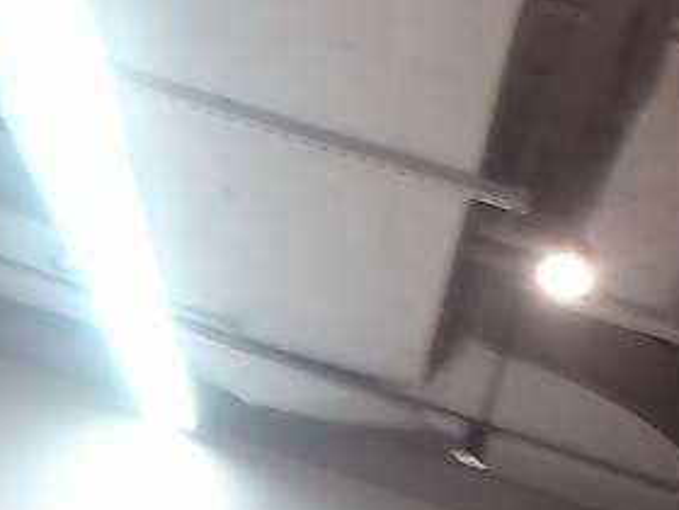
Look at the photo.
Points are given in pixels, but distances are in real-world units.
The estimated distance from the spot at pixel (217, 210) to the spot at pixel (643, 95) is 1.34 metres.
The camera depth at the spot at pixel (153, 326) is 4.18 metres.
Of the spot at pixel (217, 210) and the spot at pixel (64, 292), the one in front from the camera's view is the spot at pixel (217, 210).
